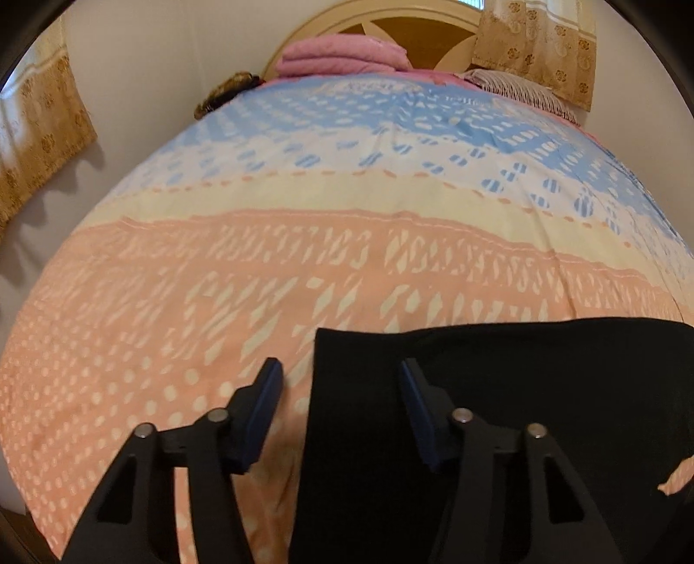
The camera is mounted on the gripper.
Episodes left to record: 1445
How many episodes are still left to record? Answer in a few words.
1445 episodes
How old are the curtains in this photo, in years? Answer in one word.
Unknown
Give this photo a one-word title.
Bedroom
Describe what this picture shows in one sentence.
A black piece of cloth lies on a bed with a patterned orange, cream, white and blue cover, with the dark jaws of a gripper in front.
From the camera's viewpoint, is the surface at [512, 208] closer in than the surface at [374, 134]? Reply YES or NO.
YES.
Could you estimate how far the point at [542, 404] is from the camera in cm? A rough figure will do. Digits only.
10
